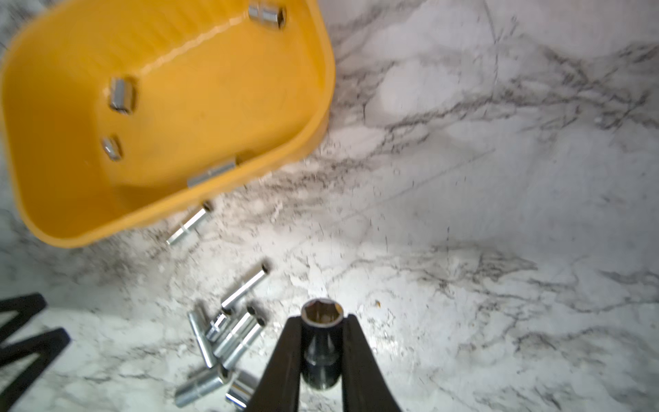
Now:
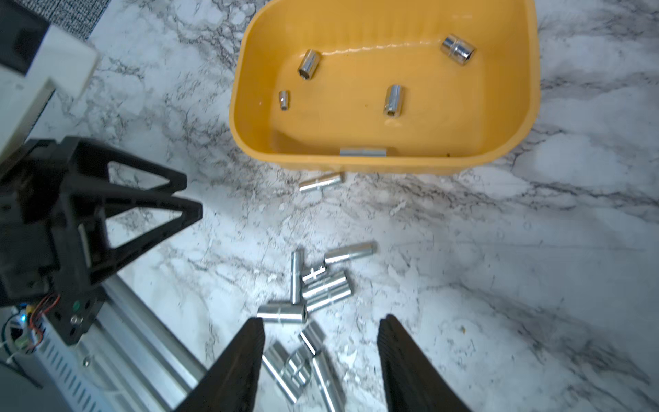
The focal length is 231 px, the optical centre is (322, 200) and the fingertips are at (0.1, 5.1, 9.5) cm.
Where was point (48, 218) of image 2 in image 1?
out of view
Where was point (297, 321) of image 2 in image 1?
[218, 386]
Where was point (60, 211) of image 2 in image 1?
out of view
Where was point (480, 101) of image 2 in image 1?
[309, 63]
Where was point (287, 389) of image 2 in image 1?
out of view
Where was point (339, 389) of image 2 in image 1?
out of view
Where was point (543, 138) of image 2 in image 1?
[381, 77]
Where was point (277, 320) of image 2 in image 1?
[197, 396]
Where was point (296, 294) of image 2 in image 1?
[208, 355]
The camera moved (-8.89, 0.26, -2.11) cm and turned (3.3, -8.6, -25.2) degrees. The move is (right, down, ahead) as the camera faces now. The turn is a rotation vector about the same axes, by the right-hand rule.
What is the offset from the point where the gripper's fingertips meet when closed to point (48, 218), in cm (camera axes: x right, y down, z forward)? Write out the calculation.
Same point in image 1: out of view, so can't triangulate
Depth by eye ~ 14.2 cm
Right of the camera = (x - centre x) * depth / focal length = (48 - 322) * 14.2 / 231 = -16.8 cm
Down from the camera = (y - centre y) * depth / focal length = (218 - 200) * 14.2 / 231 = 1.1 cm
From the fingertips = (right, down, depth) - fingertips = (-16.8, 1.1, 14.2) - (0.1, 5.1, 9.5) = (-16.9, -4.0, 4.7) cm
If I closed now, would that point be between the fingertips? no
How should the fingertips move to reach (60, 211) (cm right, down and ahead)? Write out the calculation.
Same point in image 1: out of view, so can't triangulate
Depth by eye ~ 14.2 cm
Right of the camera = (x - centre x) * depth / focal length = (60 - 322) * 14.2 / 231 = -16.1 cm
Down from the camera = (y - centre y) * depth / focal length = (211 - 200) * 14.2 / 231 = 0.7 cm
From the fingertips = (right, down, depth) - fingertips = (-16.1, 0.7, 14.2) - (0.1, 5.1, 9.5) = (-16.2, -4.4, 4.7) cm
If I closed now, would that point be between the fingertips? no
